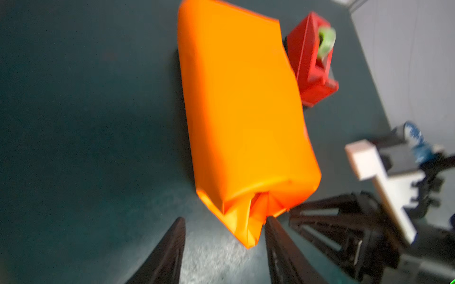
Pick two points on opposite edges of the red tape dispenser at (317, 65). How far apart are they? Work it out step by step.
Real span ≈ 15.3 cm
Endpoints: (303, 19), (327, 96)
Span in pixels = √((327 − 303)² + (96 − 19)²) = 81 px
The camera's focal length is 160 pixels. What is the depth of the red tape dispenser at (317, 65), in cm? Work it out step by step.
Depth = focal length × real span ÷ span in pixels = 160 × 15.3 ÷ 81 = 30.2 cm
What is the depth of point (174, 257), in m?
0.068
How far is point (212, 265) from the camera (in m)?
0.194
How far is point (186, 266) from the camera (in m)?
0.182
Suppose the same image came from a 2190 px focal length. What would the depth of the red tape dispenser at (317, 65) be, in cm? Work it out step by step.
Depth = focal length × real span ÷ span in pixels = 2190 × 15.3 ÷ 81 = 413.7 cm
